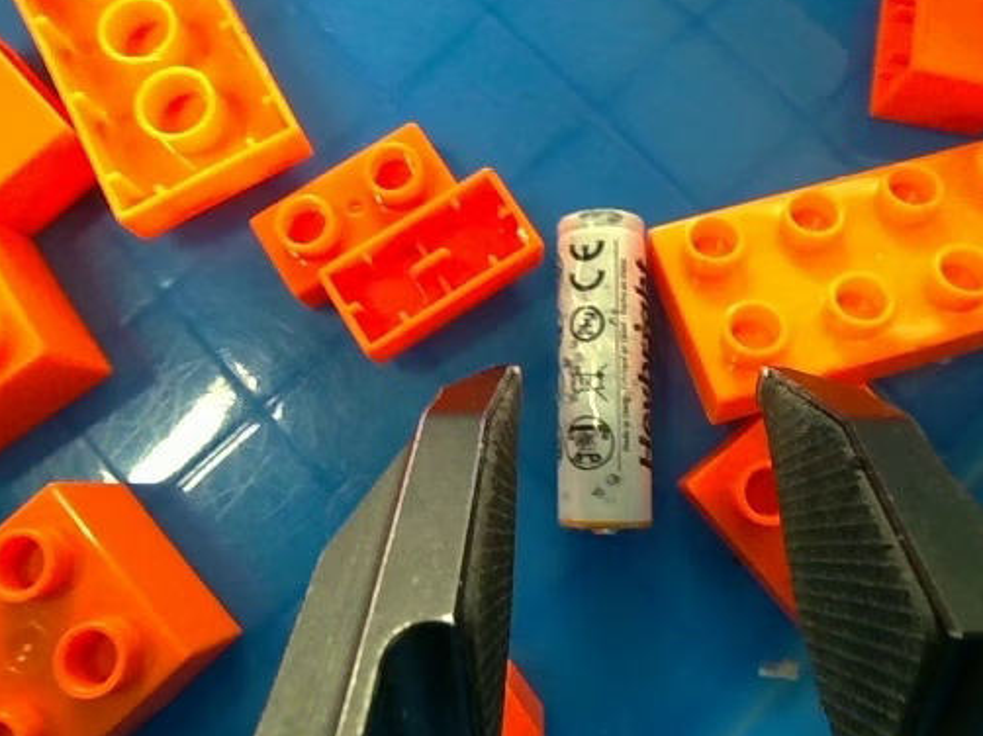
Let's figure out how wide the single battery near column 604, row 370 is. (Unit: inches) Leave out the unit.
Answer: 0.5
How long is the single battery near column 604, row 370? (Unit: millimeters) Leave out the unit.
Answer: 47
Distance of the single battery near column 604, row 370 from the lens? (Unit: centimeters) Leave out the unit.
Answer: 11.3
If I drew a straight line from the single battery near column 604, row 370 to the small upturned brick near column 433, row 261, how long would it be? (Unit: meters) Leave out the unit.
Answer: 0.031
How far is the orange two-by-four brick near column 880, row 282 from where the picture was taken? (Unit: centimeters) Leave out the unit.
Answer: 11.0
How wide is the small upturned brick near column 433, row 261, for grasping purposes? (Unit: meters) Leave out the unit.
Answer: 0.017
